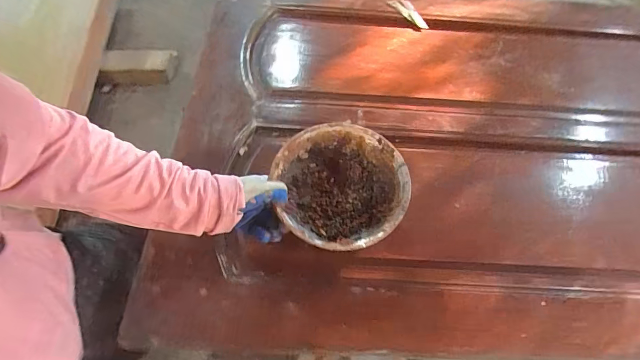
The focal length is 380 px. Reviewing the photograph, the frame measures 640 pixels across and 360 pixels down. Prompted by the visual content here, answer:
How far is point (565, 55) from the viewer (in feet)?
2.75

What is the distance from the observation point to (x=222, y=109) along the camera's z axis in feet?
2.42

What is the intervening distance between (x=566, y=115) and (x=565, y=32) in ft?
0.85

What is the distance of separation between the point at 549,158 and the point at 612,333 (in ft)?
1.03

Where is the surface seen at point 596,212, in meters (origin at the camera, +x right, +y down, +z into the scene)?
(0.482, 0.057, 0.641)

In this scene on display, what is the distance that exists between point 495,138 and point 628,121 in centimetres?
29.2

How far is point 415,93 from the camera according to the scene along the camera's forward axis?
0.78 metres

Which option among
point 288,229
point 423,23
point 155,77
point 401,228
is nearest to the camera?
point 288,229

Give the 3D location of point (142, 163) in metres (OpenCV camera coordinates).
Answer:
(-0.199, -0.018, 0.437)

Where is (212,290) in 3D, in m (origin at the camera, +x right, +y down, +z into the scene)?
(-0.157, 0.163, 0.564)

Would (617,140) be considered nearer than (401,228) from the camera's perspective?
No

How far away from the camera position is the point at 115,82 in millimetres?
1738

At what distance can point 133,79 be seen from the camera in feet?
5.71

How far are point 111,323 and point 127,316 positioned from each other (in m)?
0.08

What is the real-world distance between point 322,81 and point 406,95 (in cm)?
17.6

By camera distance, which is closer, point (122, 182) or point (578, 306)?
point (122, 182)

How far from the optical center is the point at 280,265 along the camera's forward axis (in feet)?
1.92

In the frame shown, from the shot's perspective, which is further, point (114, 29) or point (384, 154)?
point (114, 29)

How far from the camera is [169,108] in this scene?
168.6 centimetres

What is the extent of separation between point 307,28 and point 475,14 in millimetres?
401

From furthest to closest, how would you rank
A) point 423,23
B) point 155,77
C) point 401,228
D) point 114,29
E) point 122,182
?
point 114,29, point 155,77, point 423,23, point 401,228, point 122,182

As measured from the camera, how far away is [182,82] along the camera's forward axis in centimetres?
170.6

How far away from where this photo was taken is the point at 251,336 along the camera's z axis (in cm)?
53.8
